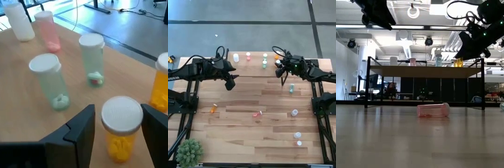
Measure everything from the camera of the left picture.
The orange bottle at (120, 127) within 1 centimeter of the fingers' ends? no
